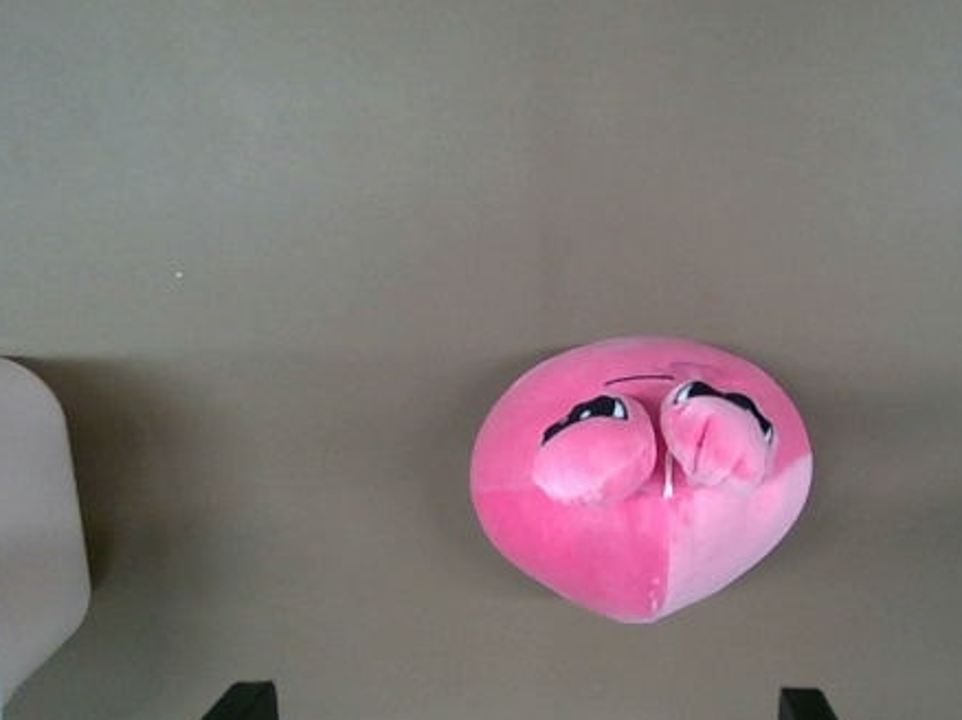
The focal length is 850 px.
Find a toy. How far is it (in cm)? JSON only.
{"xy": [644, 464], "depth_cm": 35.9}
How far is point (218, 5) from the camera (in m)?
0.487
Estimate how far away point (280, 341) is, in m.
0.527
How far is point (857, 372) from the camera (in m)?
0.532
